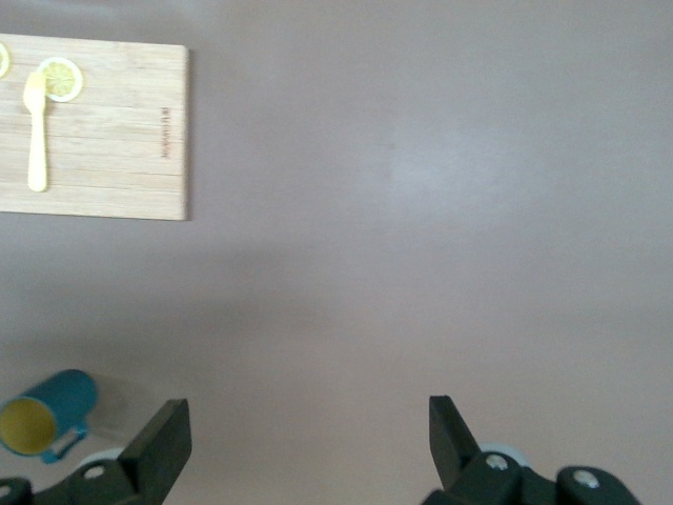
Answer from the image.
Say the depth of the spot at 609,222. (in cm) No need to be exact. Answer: 60 cm
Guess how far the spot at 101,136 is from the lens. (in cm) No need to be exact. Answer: 56 cm
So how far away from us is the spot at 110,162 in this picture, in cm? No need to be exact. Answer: 57 cm
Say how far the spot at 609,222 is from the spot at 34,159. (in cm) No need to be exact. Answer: 83 cm
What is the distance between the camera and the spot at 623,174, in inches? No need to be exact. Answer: 23 in
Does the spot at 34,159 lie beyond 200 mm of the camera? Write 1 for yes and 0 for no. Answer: 1
